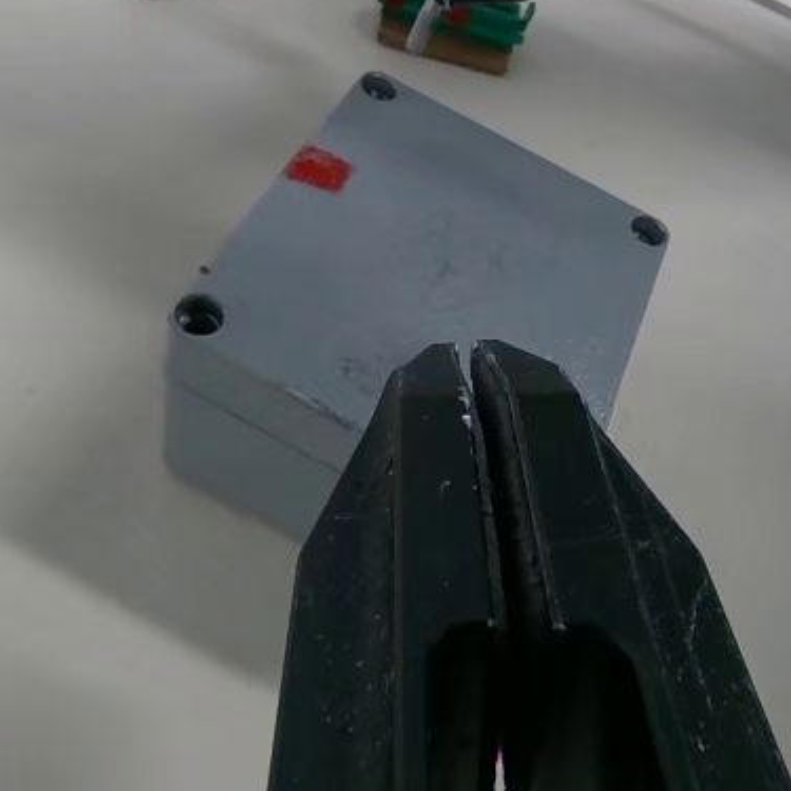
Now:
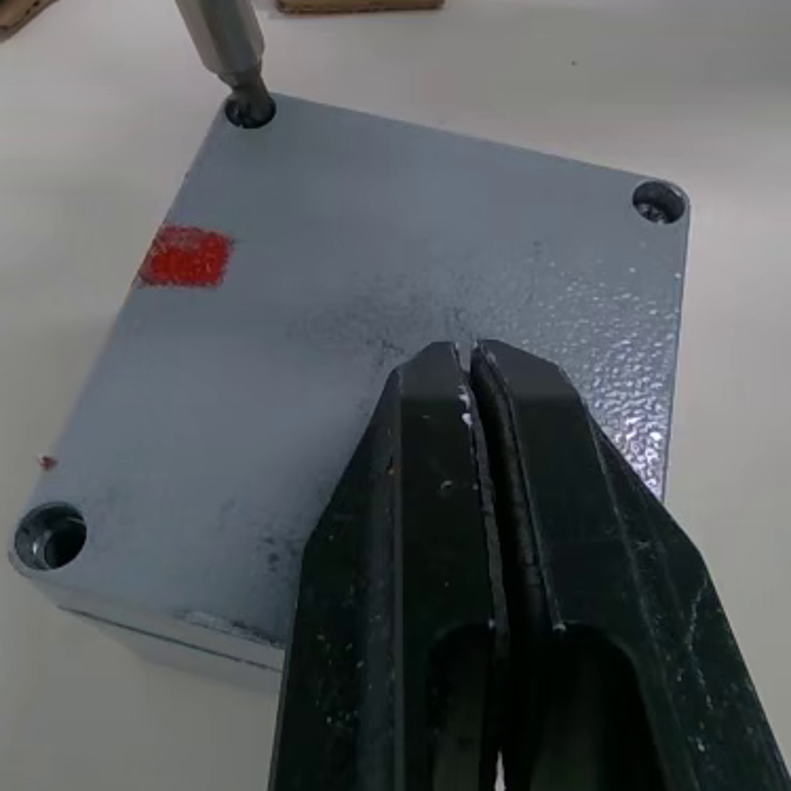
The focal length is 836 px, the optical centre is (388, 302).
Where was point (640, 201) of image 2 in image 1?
[635, 228]
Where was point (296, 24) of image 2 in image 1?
[391, 53]
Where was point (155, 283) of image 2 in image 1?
[295, 179]
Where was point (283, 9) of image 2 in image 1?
[382, 40]
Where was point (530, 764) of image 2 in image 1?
on the gripper
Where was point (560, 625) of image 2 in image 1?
on the gripper
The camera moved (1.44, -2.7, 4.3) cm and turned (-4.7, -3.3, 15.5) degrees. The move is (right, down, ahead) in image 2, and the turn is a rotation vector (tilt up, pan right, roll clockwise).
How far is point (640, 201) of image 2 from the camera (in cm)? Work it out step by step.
In image 1: (635, 228)
Lens distortion: small
Corrected for the turn = (635, 228) rotated by (4.7, 3.3, -15.5) degrees = (652, 85)
Parallax in y = 85 - 201 = -116 px
Pixels from centre = 85 - 302 = -217 px
Depth = (focal length * move down - pixels from centre * move ahead) / parallax = (836 * (-2.7) - (-217) * 4.3) / (-116) = (-2257.2 - (-933.1)) / (-116) = -1324.1 / (-116) = 11.4 cm
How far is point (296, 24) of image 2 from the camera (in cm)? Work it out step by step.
In image 1: (391, 53)
Lens distortion: small
Corrected for the turn = (391, 53) rotated by (4.7, 3.3, -15.5) degrees = (361, -21)
Parallax in x = 361 - 296 = 65 px
Pixels from centre = 361 - 388 = -27 px
Depth = (focal length * move right - pixels from centre * move ahead) / parallax = (836 * 1.44 - (-27) * 4.3) / 65 = (1203.84 - (-116.1)) / 65 = 1319.94 / 65 = 20.3 cm
